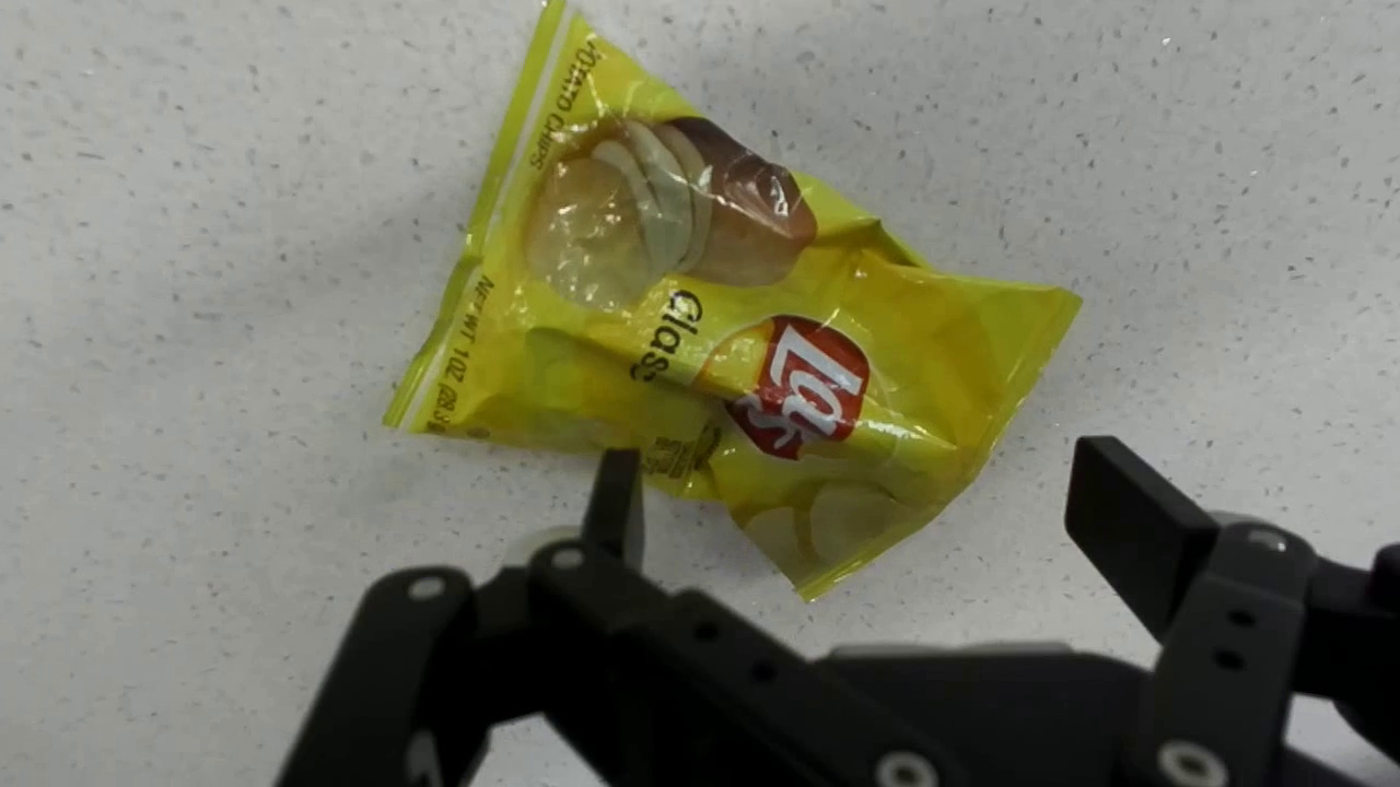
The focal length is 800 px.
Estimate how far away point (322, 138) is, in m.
0.211
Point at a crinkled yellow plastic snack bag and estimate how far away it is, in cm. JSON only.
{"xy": [692, 318], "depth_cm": 20.9}
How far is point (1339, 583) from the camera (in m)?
0.115
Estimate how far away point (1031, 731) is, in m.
0.085
